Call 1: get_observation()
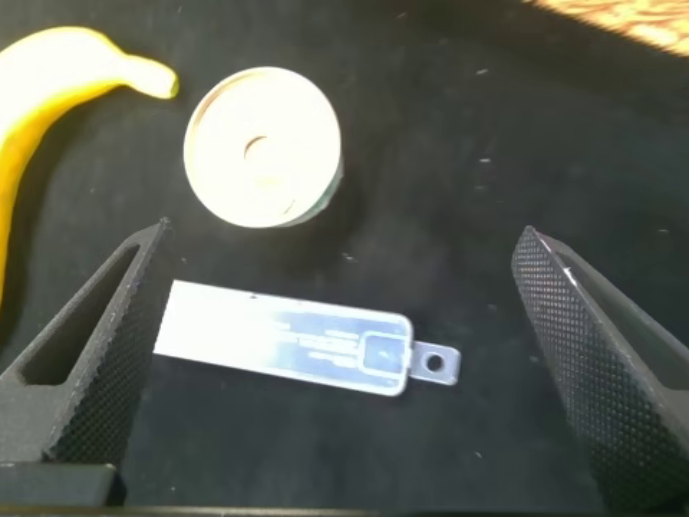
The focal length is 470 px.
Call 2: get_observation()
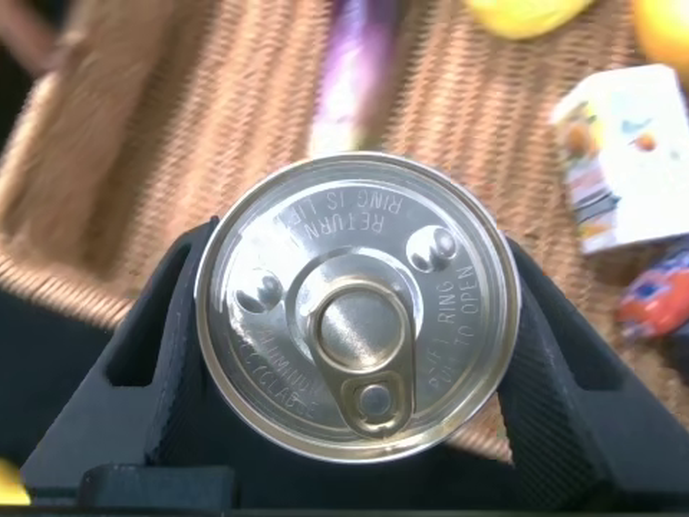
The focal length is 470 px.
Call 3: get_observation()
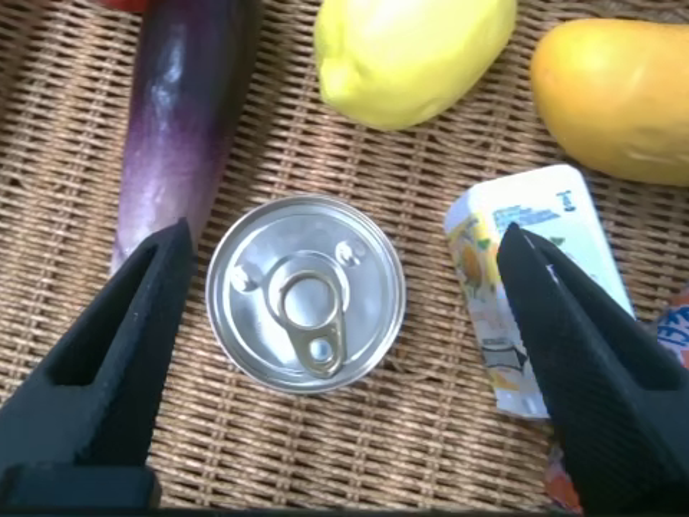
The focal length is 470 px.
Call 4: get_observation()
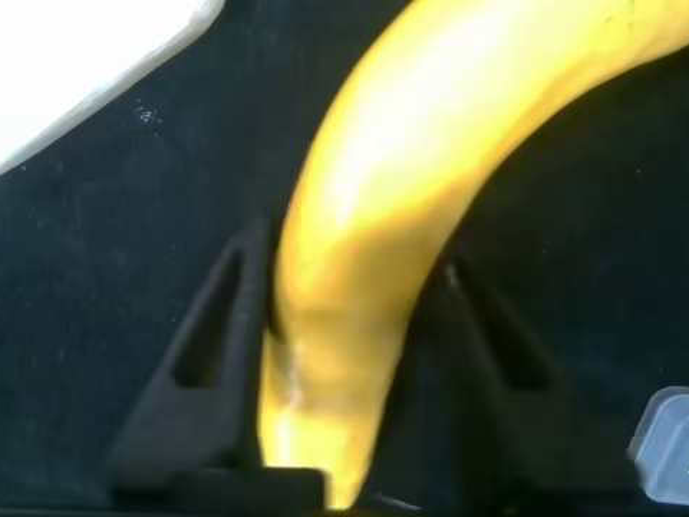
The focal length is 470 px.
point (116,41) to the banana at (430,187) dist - 7 cm.
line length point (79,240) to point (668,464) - 19 cm.
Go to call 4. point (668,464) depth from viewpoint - 15 cm.
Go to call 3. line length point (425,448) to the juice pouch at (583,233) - 10 cm.
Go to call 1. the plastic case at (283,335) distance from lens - 21 cm.
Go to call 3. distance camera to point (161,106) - 16 cm.
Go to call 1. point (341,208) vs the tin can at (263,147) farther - Point (341,208).
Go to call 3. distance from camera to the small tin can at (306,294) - 15 cm.
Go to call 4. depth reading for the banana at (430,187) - 9 cm.
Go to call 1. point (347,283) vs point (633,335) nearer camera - Point (633,335).
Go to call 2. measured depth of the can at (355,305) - 9 cm.
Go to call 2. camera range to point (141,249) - 24 cm.
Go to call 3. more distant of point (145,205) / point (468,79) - Point (468,79).
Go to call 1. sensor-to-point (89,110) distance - 23 cm.
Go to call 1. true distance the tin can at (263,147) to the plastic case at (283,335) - 8 cm.
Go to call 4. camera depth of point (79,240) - 13 cm.
